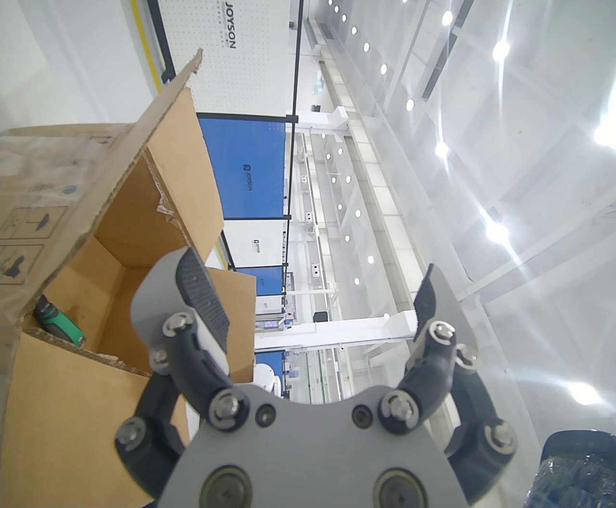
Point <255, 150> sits 2.459 meters from the camera.
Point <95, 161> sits 0.202 meters from the camera.
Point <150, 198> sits 0.329 meters from the camera.
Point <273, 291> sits 5.518 meters from the camera.
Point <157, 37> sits 1.597 meters from the camera.
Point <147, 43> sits 1.570 meters from the camera.
